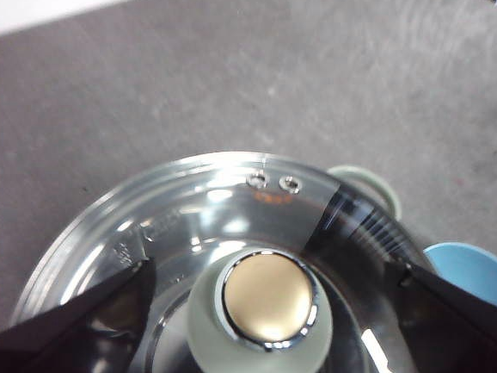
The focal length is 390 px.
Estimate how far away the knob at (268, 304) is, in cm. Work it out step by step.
Real span: about 4.0 cm
Edges: (268, 252), (268, 342)
Span in pixels = 342 - 252 = 90 px
Distance = focal length * real span / span in pixels = 390 * 4.0 / 90 = 17.3 cm
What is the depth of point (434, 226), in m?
0.443
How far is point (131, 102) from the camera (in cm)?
48.6
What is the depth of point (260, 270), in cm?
18.2
